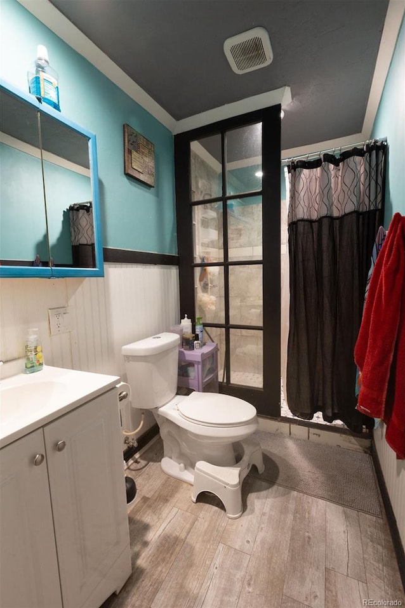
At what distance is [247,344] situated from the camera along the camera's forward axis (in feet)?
6.68

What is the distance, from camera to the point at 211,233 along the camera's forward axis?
2096mm

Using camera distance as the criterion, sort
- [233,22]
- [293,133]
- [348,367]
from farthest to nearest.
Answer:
[293,133] > [348,367] > [233,22]

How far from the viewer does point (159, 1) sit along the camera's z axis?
1.14m

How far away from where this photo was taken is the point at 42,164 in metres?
1.09

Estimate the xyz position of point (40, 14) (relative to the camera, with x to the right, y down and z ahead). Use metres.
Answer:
(-0.70, -1.24, 1.13)

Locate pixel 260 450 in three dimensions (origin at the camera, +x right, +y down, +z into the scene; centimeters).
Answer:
(34, 86, 155)

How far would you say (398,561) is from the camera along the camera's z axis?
1060mm

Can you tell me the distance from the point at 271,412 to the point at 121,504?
1.30m

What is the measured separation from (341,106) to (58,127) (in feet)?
6.09

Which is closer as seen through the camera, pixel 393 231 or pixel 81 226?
pixel 393 231

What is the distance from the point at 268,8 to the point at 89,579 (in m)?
2.31

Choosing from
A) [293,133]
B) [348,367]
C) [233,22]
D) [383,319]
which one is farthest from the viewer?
[293,133]

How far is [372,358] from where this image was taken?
3.36 ft

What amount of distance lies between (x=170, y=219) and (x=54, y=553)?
189cm

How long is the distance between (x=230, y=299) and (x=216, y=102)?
137 centimetres

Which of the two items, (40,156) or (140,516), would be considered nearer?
(40,156)

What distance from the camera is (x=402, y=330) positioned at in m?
0.95

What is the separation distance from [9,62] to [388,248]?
5.39ft

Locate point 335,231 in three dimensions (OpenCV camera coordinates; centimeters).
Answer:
(87, -47, 172)

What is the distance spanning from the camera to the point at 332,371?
1787mm

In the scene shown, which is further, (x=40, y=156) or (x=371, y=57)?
(x=371, y=57)

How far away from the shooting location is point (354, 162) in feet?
5.38
